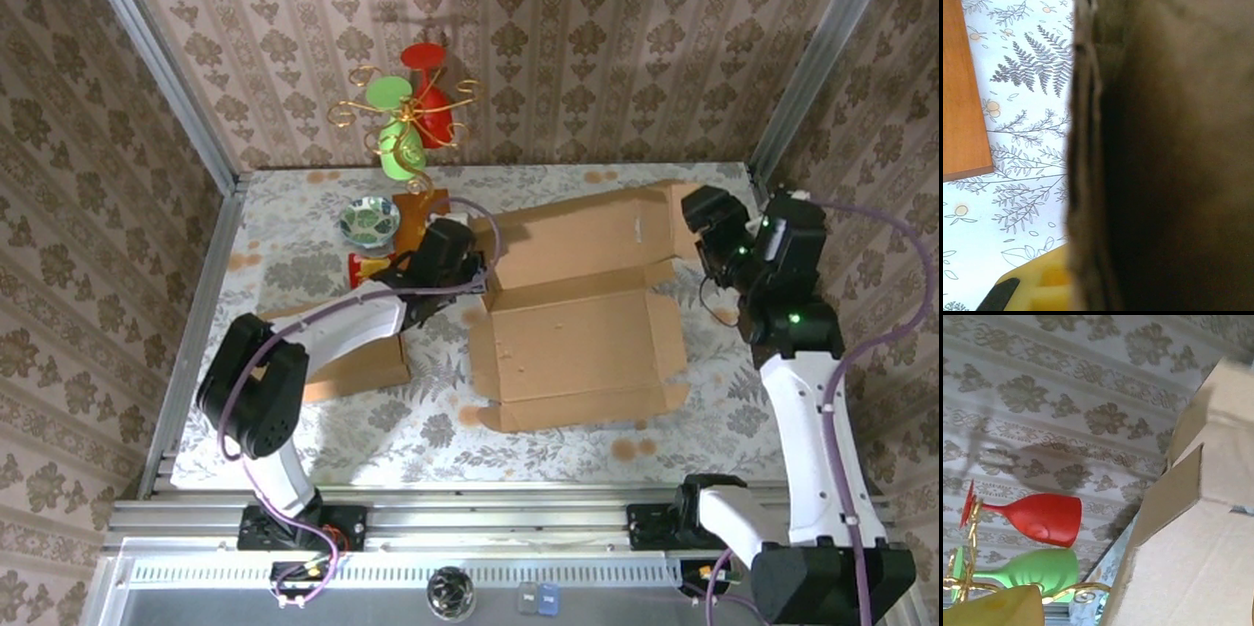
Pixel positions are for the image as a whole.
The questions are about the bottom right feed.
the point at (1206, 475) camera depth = 20 centimeters.
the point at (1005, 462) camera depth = 65 centimeters.
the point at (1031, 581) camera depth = 56 centimeters.
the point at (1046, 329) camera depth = 49 centimeters.
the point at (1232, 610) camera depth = 29 centimeters.
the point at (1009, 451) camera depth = 63 centimeters.
